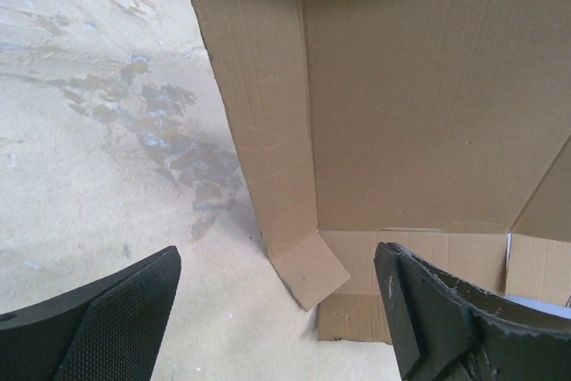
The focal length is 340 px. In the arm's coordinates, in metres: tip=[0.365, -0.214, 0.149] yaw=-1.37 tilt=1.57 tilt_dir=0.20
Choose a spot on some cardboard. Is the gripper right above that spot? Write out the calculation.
Cardboard: at (427, 114)
Going straight down, the gripper lands at: (166, 336)
Offset right in the image ≈ 0.088 m
Offset up in the image ≈ 0.121 m
Image right, in the arm's axes = (cos(yaw), sin(yaw)) = (cos(-1.37), sin(-1.37)) = (0.199, -0.980)
Image up, in the arm's axes = (-sin(yaw), cos(yaw)) = (0.980, 0.199)
Move = offset right · image right + offset up · image up = 0.088 · (0.199, -0.980) + 0.121 · (0.980, 0.199) = (0.136, -0.062) m
Goal = tip + move = (0.365, -0.214) + (0.136, -0.062) = (0.501, -0.276) m
Distance to move = √(0.136² + (-0.062)²) = 0.149 m
Lined up (within 0.02 m)? 0.149 ≥ 0.02, so no
